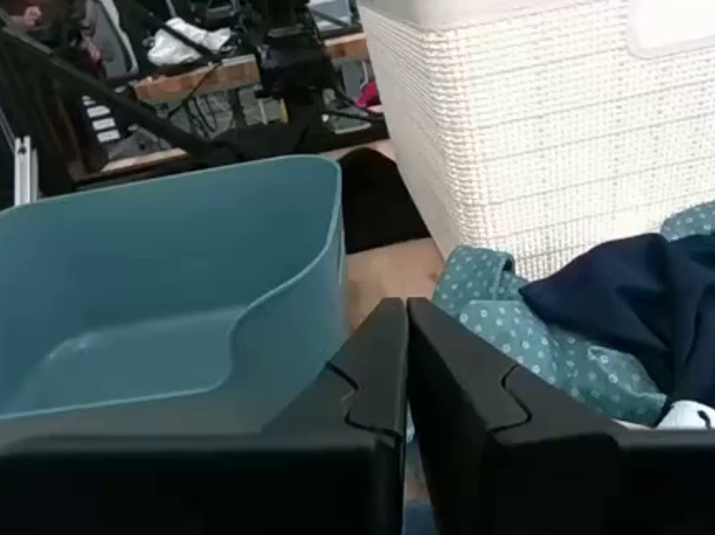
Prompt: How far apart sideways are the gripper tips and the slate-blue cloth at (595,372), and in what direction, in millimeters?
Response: Close to 90 millimeters right.

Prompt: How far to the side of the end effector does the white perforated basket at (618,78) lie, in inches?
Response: Estimate: 4.7 inches right.

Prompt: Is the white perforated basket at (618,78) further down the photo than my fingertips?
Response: No.

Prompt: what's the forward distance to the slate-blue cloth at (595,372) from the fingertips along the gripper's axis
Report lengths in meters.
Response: Looks like 0.101 meters.

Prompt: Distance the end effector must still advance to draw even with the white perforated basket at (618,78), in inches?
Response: 7.4 inches along the approach axis.

